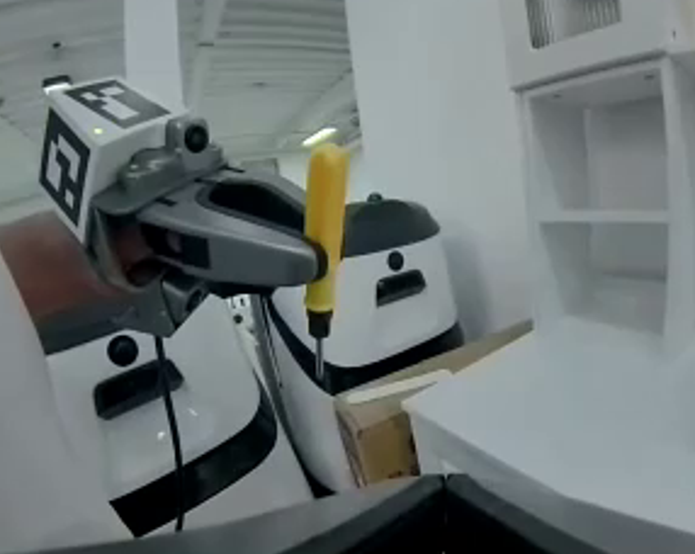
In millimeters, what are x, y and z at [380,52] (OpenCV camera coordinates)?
(94, -914, 1399)

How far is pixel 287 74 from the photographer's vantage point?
3.345 metres

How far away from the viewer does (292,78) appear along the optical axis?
344.3cm

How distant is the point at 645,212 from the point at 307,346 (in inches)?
32.37

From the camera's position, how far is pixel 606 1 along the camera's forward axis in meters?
0.421

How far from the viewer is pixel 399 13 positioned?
4.066 ft

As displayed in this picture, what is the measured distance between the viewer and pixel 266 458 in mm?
803

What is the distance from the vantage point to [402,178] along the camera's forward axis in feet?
4.646

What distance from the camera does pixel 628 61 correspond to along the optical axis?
40.4 centimetres

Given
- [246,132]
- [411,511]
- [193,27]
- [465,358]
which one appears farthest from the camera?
[246,132]

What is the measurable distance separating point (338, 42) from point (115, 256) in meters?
3.315

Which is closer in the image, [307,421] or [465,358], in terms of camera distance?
[465,358]

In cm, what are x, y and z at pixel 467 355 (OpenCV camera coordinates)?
(27.7, 18.6, 81.3)

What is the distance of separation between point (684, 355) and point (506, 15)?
2.298 feet

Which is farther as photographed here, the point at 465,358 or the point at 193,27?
the point at 193,27

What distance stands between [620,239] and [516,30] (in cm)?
50.0

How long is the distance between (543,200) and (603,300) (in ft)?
1.015

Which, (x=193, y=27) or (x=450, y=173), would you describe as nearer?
(x=450, y=173)

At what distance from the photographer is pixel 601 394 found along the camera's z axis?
1.402ft

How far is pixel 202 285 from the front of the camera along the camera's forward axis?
0.767 ft

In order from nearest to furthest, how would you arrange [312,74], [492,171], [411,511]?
[411,511] → [492,171] → [312,74]

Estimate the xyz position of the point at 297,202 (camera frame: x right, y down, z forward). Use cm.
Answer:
(-3.1, -4.5, 23.0)

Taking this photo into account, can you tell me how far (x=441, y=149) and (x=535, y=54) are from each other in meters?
0.643
